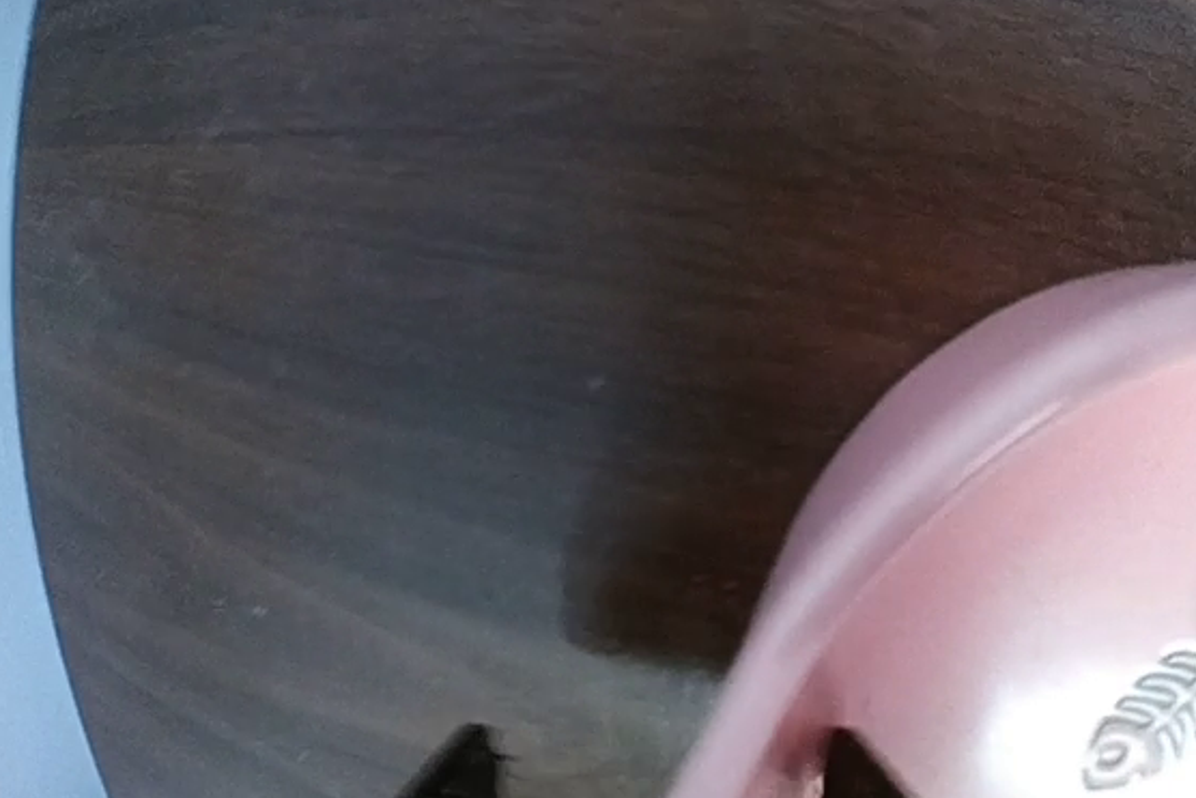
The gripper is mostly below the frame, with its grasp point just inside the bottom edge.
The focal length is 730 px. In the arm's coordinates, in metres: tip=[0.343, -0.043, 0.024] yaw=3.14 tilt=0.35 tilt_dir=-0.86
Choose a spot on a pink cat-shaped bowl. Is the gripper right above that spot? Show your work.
Pink cat-shaped bowl: pixel (1029, 581)
Going straight down, the gripper lands at: (687, 699)
Offset right in the image ≈ 0.047 m
Offset up in the image ≈ 0.029 m
Image right, in the arm's axes = (cos(yaw), sin(yaw)) = (cos(3.14), sin(3.14)) = (-1.000, 0.002)
Image up, in the arm's axes = (-sin(yaw), cos(yaw)) = (-0.002, -1.000)
Move = offset right * image right + offset up * image up = 0.047 * (-1.000, 0.002) + 0.029 * (-0.002, -1.000) = (-0.047, -0.029) m
Target = tip + move = (0.343, -0.043) + (-0.047, -0.029) = (0.296, -0.072) m
Length of the move = sqrt((-0.047)^2 + (-0.029)^2) = 0.055 m
Lined up (within 0.02 m)? 0.055 >= 0.02, so no
